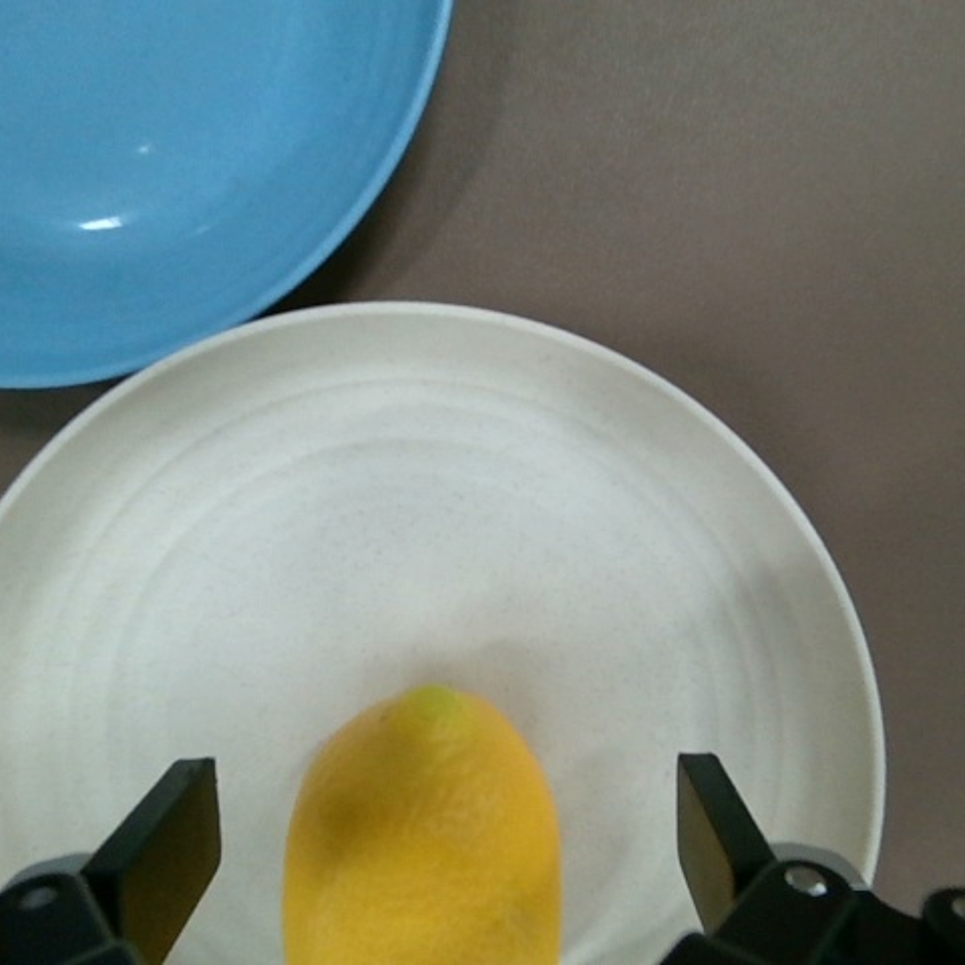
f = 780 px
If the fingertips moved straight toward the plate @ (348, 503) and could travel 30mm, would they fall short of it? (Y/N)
Y

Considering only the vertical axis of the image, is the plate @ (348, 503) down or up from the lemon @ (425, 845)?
up

